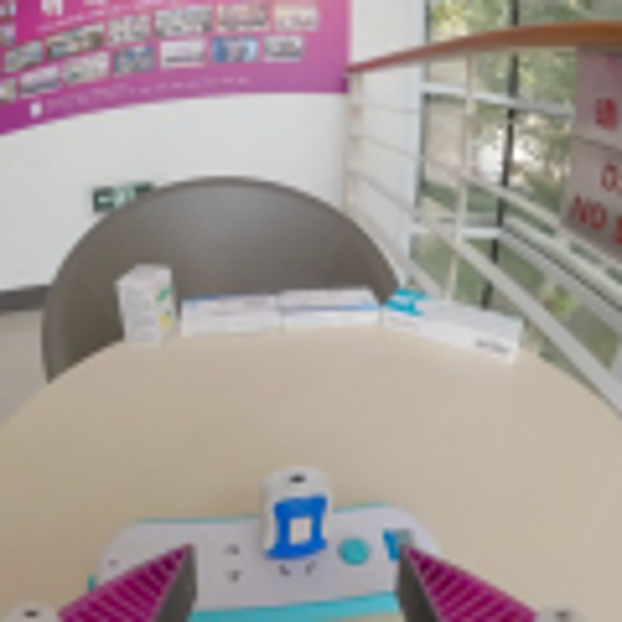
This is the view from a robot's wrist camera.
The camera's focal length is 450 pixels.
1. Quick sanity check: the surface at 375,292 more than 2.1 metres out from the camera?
no
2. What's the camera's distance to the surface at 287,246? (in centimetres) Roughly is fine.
113 centimetres
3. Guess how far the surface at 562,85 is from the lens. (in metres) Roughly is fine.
1.84 metres
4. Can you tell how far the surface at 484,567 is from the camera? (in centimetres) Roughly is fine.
23 centimetres
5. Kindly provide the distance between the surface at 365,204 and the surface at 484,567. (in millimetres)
2300 millimetres
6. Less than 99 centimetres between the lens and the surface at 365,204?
no
